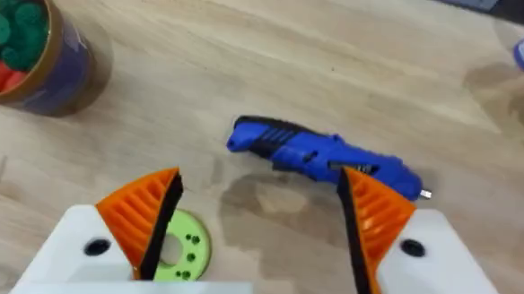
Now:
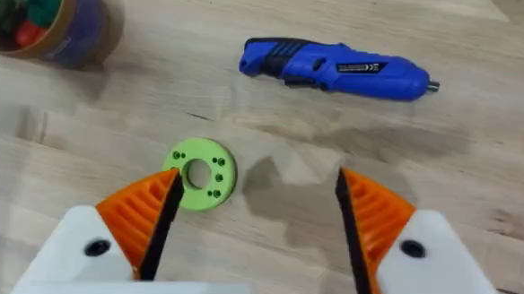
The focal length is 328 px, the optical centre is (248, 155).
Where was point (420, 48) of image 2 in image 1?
[414, 147]
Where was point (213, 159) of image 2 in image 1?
[187, 236]
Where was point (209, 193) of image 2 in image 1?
[178, 273]
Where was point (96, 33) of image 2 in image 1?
[77, 83]
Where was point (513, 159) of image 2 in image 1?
[501, 275]
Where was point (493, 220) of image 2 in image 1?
out of view
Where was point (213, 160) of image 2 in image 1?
[187, 237]
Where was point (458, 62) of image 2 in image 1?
[451, 167]
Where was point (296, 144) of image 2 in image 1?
[278, 230]
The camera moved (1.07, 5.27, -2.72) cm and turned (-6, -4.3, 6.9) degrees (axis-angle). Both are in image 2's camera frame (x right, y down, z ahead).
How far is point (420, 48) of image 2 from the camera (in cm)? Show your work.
Match in image 1: (414, 147)
Lens distortion: small
Corrected for the turn = (414, 147) rotated by (6, 4.3, -6.9) degrees = (444, 89)
Disparity in y = 89 - 48 = 41 px
Pixels from centre = 89 - 155 = -66 px
Depth = (focal length × move down - pixels from centre × move ahead) / disparity = (328 × 5.27 - (-66) × (-2.72)) / 41 = (1728.56 - 179.52) / 41 = 1549.04 / 41 = 37.8 cm
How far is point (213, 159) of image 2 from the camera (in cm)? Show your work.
Match in image 1: (187, 236)
Lens distortion: small
Corrected for the turn = (187, 236) rotated by (6, 4.3, -6.9) degrees = (221, 205)
Disparity in y = 205 - 159 = 46 px
Pixels from centre = 205 - 155 = 50 px
Depth = (focal length × move down - pixels from centre × move ahead) / disparity = (328 × 5.27 - 50 × (-2.72)) / 46 = (1728.56 - (-136)) / 46 = 1864.56 / 46 = 40.5 cm
